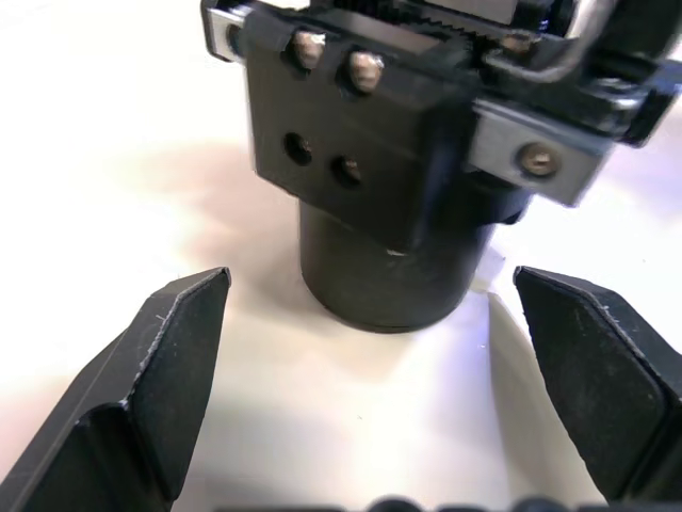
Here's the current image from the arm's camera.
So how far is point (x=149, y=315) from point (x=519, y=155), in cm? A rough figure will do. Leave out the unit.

6

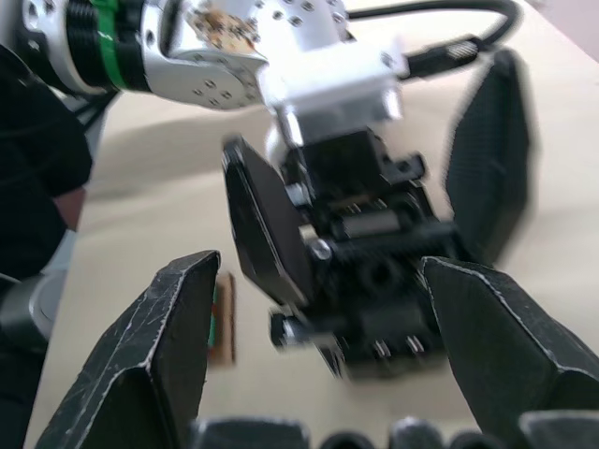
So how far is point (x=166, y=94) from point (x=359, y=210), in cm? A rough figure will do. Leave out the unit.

16

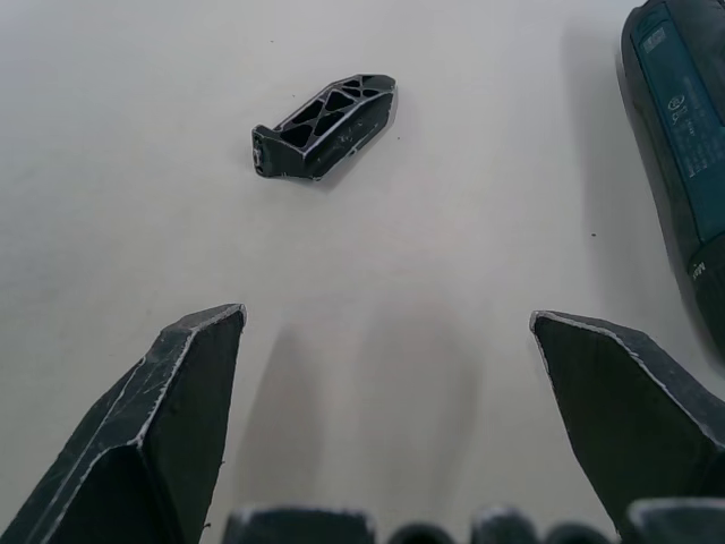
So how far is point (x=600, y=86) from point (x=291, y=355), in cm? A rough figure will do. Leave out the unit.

18

